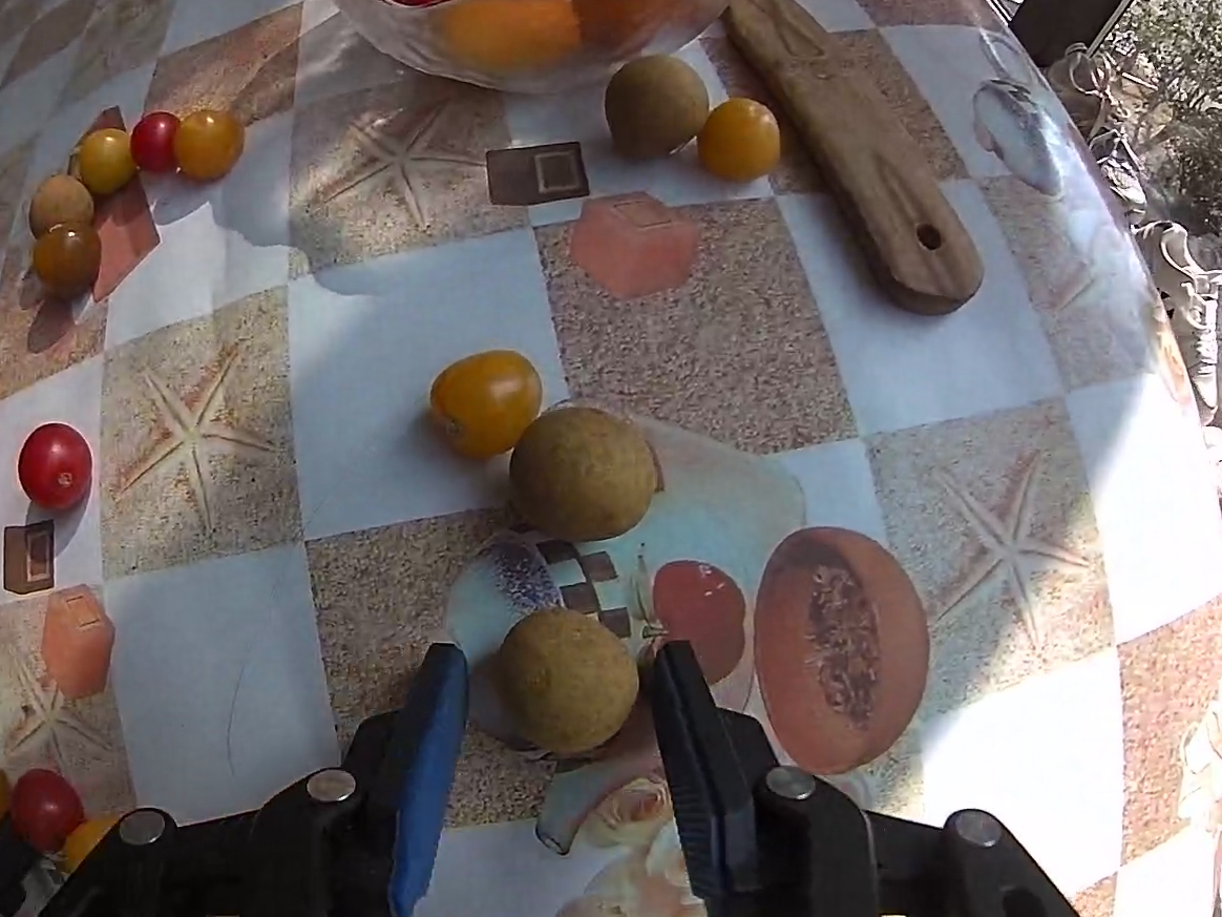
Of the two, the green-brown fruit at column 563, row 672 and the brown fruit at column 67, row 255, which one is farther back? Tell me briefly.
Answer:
The brown fruit, it's more distant.
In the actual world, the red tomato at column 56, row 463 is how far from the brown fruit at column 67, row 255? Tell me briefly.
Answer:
I'd say 6.5 cm.
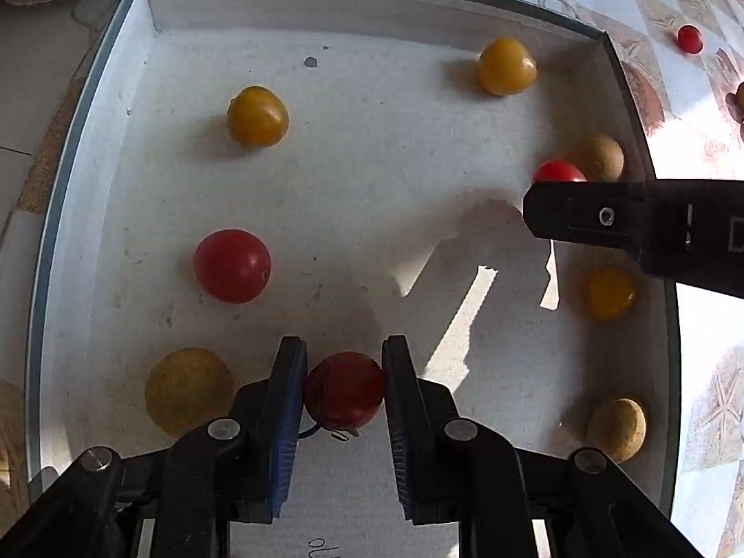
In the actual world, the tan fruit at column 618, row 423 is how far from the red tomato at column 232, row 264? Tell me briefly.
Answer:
I'd say 14.1 cm.
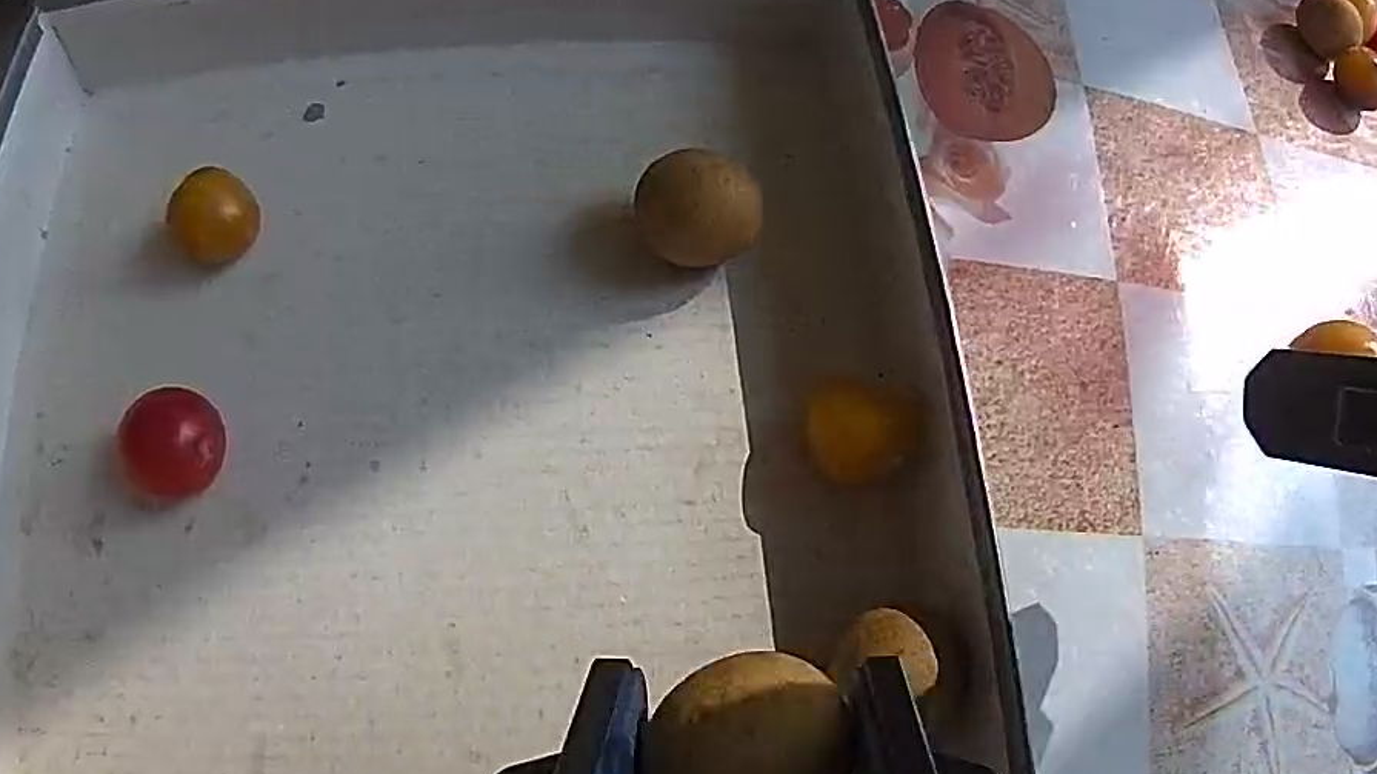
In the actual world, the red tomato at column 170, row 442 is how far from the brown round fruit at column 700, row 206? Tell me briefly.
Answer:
I'd say 11.6 cm.
